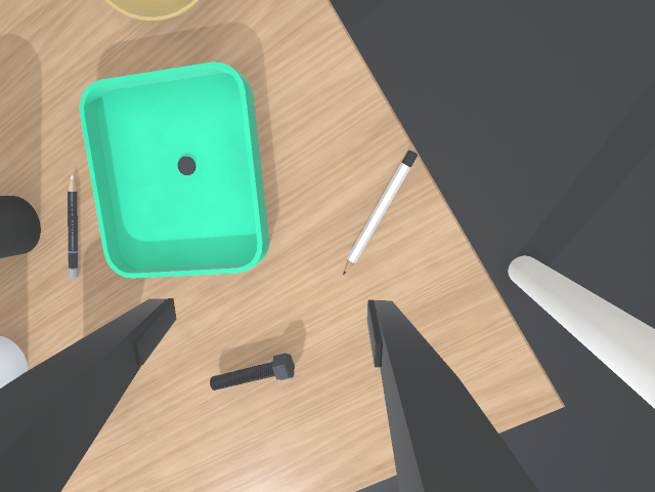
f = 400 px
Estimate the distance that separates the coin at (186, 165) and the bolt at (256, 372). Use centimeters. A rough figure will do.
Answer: Roughly 23 cm.
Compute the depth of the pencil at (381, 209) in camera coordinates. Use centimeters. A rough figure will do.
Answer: Roughly 39 cm.
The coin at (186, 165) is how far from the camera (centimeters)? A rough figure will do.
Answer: Roughly 42 cm.
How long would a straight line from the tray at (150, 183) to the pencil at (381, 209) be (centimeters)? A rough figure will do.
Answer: Roughly 25 cm.
